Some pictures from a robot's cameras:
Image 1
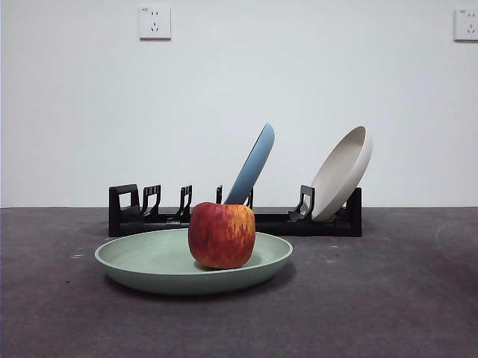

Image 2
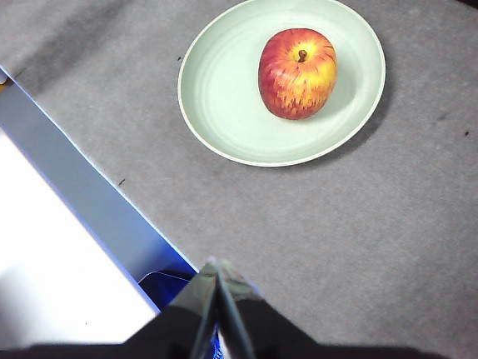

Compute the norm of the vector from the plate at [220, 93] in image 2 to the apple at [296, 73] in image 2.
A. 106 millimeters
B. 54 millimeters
A. 106 millimeters
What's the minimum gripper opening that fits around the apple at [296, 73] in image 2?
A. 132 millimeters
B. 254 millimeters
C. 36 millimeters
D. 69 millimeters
D. 69 millimeters
